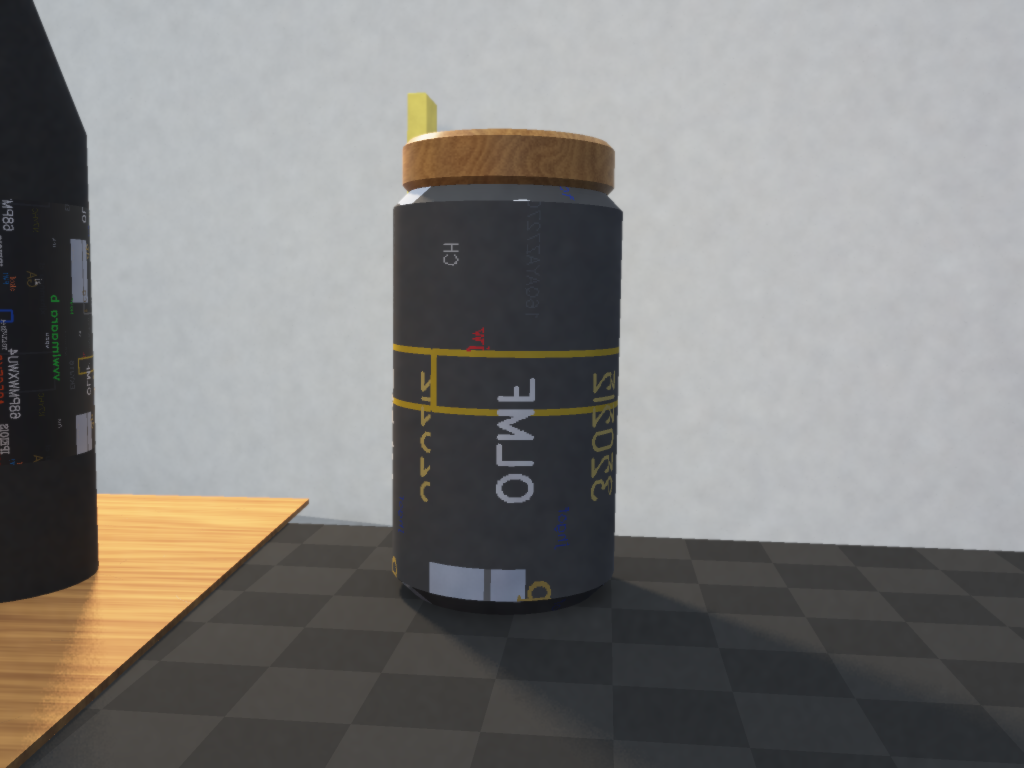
the jar at (505,369) camera distance = 26.6 cm
depth at the surface at (9,292) = 27.1 cm
Euclidean the surface at (48,170)–the jar at (505,369) = 14.4 cm
foreground pick, the surface at (445,390) vs the surface at (333,278) = The surface at (445,390)
